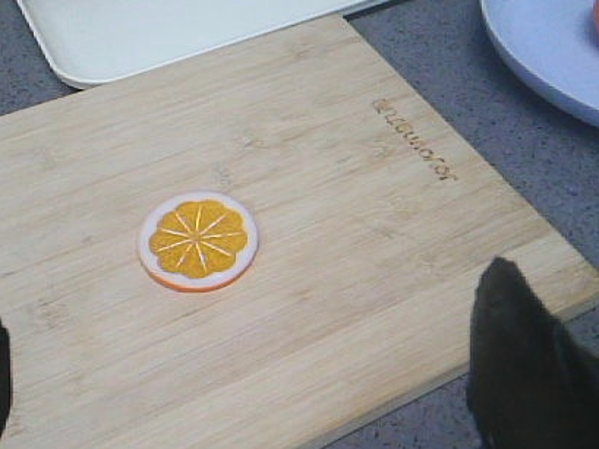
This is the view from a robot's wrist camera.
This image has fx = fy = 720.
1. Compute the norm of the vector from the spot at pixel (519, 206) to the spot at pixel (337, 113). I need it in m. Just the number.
0.111
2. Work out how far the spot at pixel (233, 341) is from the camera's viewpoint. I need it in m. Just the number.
0.314
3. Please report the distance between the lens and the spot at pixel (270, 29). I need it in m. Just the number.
0.453
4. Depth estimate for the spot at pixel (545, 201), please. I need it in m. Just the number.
0.387
